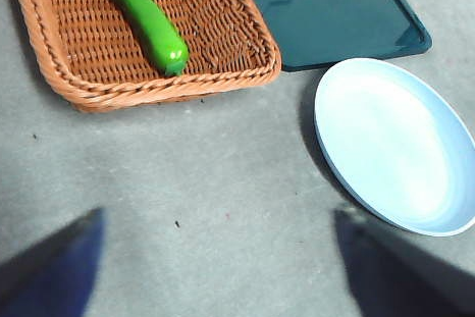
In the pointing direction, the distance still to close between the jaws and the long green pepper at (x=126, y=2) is 293mm.
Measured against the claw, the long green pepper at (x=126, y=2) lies left.
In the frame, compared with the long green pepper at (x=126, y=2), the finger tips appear lower.
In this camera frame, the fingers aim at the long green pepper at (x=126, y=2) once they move up.
